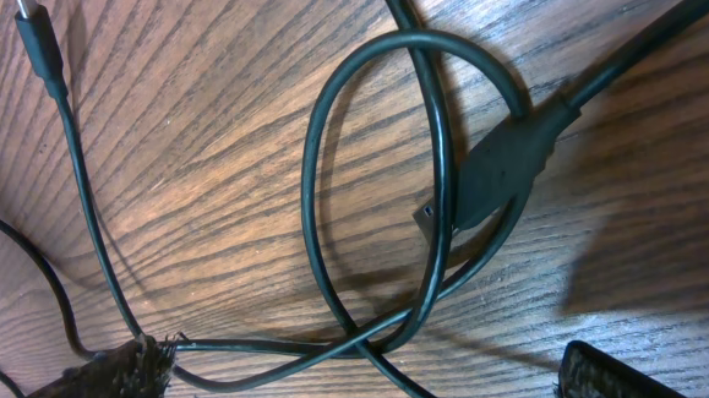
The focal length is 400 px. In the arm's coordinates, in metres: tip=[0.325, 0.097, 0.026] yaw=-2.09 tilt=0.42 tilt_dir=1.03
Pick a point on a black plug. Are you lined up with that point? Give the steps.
Black plug: at (33, 20)
Going straight down, the gripper lands at: (416, 281)
Error right in the picture ≈ -0.136 m
Error up in the picture ≈ 0.074 m
Picture right, in the arm's axes = (cos(yaw), sin(yaw)) = (cos(-2.09), sin(-2.09)) = (-0.496, -0.868)
Picture up, in the arm's axes = (-sin(yaw), cos(yaw)) = (0.868, -0.496)
Move = error right × picture right + error up × picture up = -0.136 × (-0.496, -0.868) + 0.074 × (0.868, -0.496) = (0.132, 0.081) m
Goal = tip + move = (0.325, 0.097) + (0.132, 0.081) = (0.457, 0.178) m
Distance to move = √(0.132² + 0.081²) = 0.155 m
Lined up (within 0.02 m)? 0.155 ≥ 0.02, so no
